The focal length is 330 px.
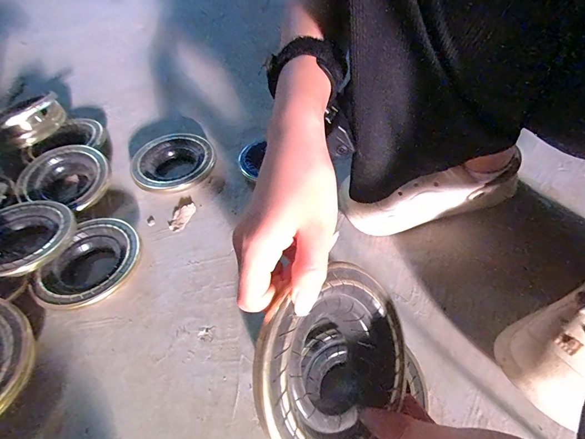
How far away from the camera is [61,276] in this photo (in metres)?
0.400

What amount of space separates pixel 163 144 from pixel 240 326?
0.329 metres

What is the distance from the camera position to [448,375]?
0.328 m

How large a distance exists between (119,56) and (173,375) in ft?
2.703

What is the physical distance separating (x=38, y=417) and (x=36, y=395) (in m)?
0.021

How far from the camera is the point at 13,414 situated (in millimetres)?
321

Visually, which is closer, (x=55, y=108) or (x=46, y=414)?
(x=46, y=414)

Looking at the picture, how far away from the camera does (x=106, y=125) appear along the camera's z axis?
60.0 centimetres

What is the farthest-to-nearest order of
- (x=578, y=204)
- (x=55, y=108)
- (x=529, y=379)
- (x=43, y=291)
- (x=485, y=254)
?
(x=55, y=108), (x=578, y=204), (x=485, y=254), (x=43, y=291), (x=529, y=379)

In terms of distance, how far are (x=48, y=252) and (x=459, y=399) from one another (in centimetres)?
47.4

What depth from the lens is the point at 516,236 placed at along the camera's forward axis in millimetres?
432

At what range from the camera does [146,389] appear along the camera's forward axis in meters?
0.338

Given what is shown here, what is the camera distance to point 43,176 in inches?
19.63

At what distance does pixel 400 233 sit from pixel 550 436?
0.241 metres

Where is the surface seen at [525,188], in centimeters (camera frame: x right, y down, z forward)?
(33.3, -4.4, 47.6)

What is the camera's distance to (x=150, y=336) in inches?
14.57

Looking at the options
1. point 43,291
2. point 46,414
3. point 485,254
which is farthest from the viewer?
point 485,254

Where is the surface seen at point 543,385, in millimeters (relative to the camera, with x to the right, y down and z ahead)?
(211, 140, 281)

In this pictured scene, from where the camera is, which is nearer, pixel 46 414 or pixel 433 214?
pixel 46 414

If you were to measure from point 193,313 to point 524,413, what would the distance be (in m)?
0.345

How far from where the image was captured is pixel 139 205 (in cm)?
48.9

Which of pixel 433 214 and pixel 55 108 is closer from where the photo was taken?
pixel 433 214

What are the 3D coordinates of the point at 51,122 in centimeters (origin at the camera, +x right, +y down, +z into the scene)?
(-40.5, -16.3, 55.9)
